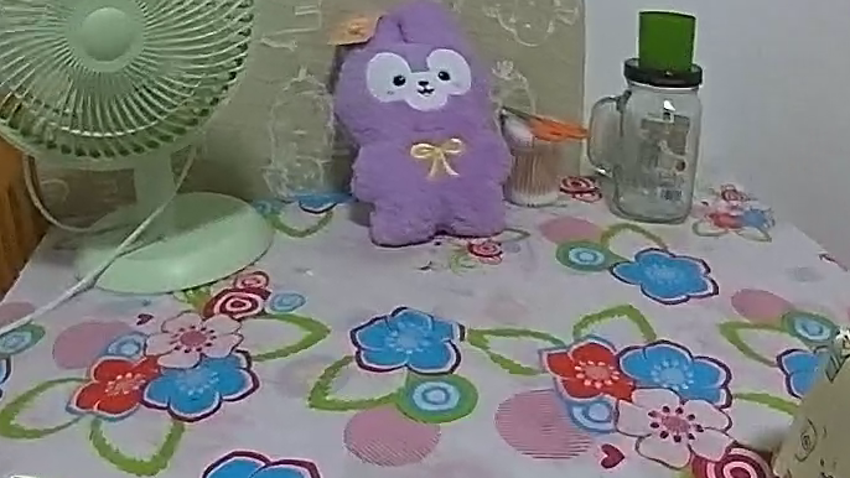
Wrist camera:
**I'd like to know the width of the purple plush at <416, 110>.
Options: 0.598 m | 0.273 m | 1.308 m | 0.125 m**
0.125 m

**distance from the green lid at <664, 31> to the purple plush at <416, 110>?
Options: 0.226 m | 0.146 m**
0.226 m

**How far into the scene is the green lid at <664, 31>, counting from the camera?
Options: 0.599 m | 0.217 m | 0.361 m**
0.599 m

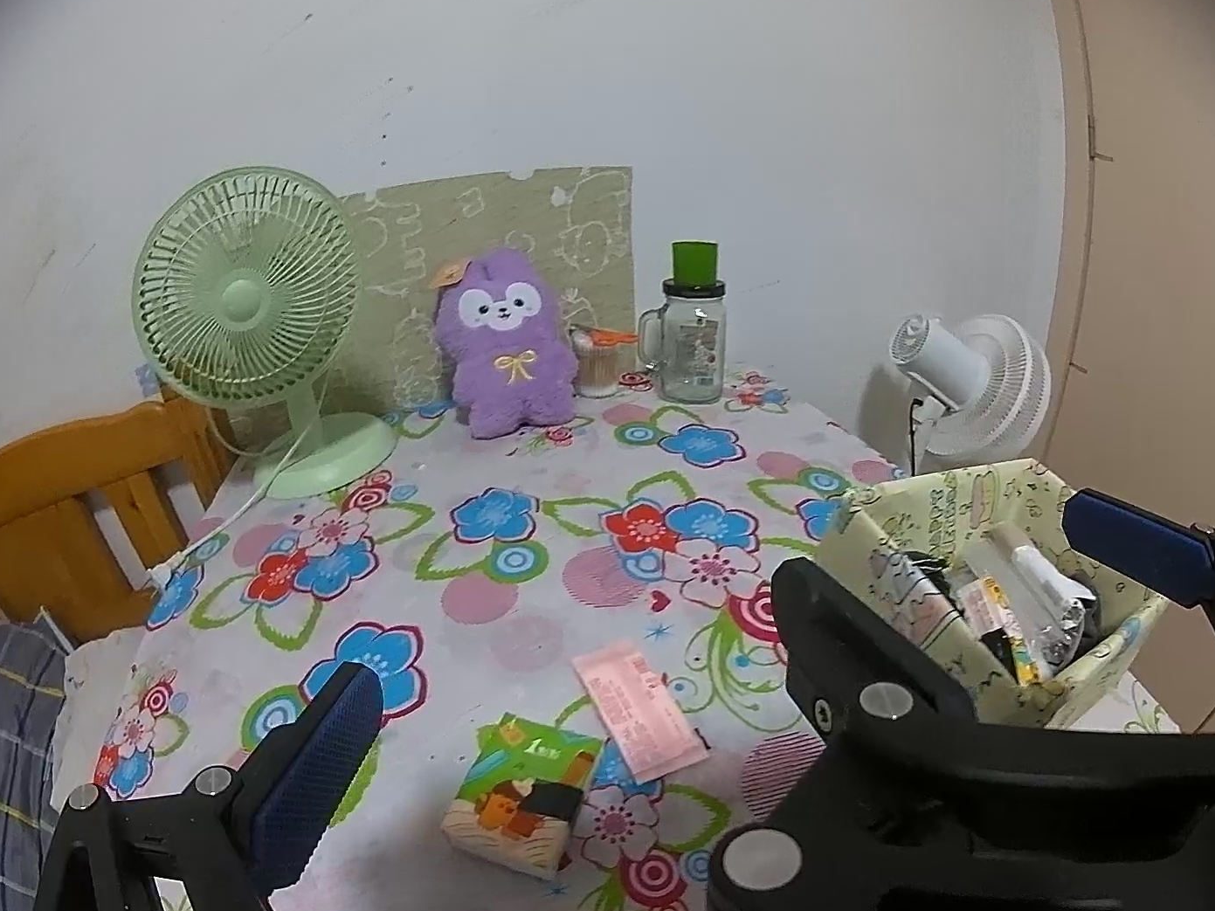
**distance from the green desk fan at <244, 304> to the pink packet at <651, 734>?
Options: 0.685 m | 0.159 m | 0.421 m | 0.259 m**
0.421 m

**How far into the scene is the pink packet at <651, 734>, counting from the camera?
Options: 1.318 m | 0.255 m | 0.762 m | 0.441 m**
0.255 m

